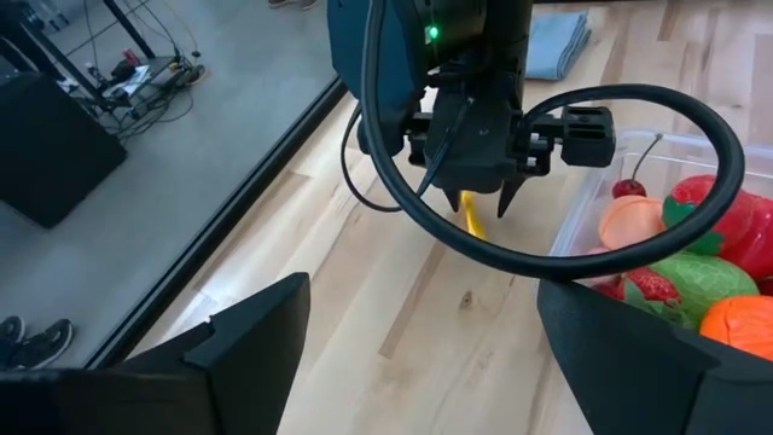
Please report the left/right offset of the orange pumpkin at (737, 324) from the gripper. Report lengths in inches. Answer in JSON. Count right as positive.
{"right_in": 6.6}
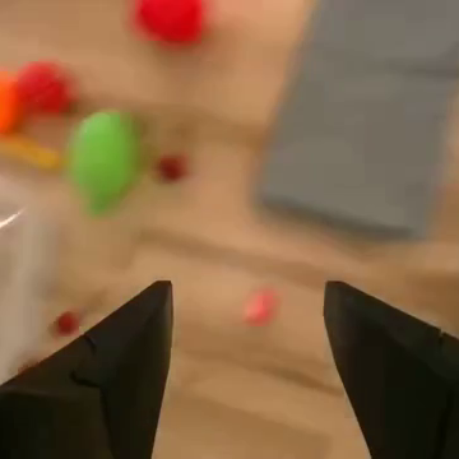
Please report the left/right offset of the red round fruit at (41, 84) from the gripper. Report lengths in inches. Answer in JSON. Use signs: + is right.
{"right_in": -5.9}
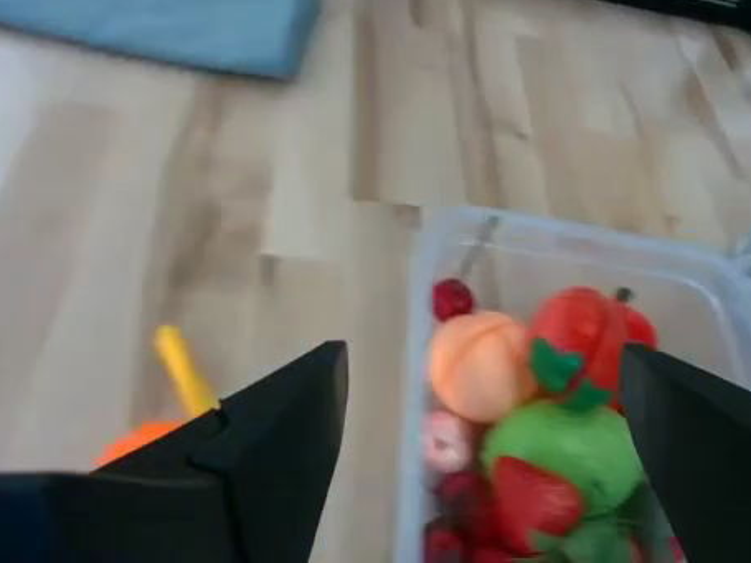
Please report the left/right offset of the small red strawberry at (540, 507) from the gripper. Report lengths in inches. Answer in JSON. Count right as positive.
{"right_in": 1.1}
